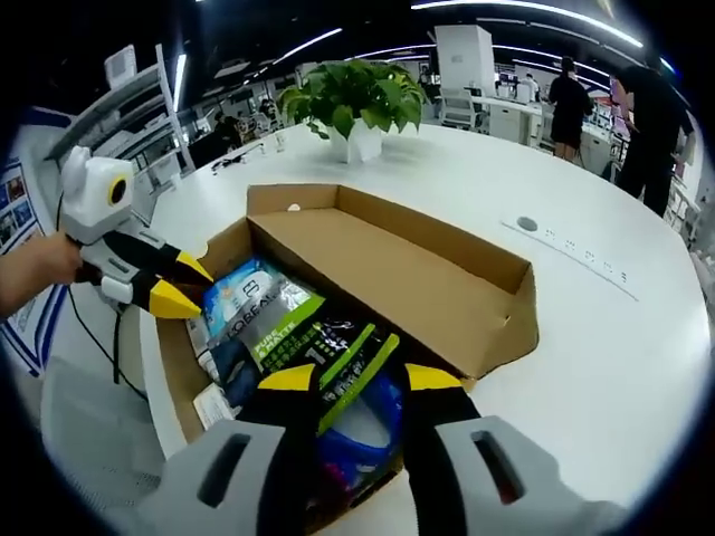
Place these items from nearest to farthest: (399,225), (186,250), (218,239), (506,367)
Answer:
(506,367)
(218,239)
(399,225)
(186,250)

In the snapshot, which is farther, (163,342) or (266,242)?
(266,242)

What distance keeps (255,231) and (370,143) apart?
43.9 cm

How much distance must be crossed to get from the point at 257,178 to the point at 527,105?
522.9cm

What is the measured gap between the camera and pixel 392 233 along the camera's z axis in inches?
12.07

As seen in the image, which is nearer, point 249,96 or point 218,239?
point 218,239

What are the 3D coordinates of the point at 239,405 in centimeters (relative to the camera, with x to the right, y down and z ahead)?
(-8.6, 10.3, 13.2)

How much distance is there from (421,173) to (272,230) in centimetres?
38.8

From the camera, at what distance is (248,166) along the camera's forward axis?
0.817 m

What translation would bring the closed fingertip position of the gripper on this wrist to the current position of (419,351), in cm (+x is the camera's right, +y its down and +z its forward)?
(2.4, -0.5, -0.1)

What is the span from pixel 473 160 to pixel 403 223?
419 mm

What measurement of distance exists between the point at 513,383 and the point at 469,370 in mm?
112

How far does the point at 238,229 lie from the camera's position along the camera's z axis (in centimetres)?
26.7

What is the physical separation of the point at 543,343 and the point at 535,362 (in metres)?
0.026

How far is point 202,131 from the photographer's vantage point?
449.0 centimetres

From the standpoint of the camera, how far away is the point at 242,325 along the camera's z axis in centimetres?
19.6

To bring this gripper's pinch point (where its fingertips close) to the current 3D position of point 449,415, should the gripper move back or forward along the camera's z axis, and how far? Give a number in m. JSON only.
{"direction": "back", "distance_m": 0.074}

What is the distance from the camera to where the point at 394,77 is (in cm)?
42.7

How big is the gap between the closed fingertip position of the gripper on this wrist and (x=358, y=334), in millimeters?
26

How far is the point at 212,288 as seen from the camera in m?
0.263

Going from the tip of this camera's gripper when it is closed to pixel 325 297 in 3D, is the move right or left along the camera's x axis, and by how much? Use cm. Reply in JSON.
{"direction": "left", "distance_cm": 3.8}

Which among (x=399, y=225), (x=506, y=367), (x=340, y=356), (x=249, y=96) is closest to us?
(x=340, y=356)

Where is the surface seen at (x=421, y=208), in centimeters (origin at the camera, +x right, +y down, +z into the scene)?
(10.8, -9.6, 38.5)

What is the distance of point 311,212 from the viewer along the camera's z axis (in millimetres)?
331

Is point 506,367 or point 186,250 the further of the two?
point 186,250

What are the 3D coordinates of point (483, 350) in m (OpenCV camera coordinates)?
(0.077, 0.053, 0.124)

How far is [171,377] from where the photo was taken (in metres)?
0.126
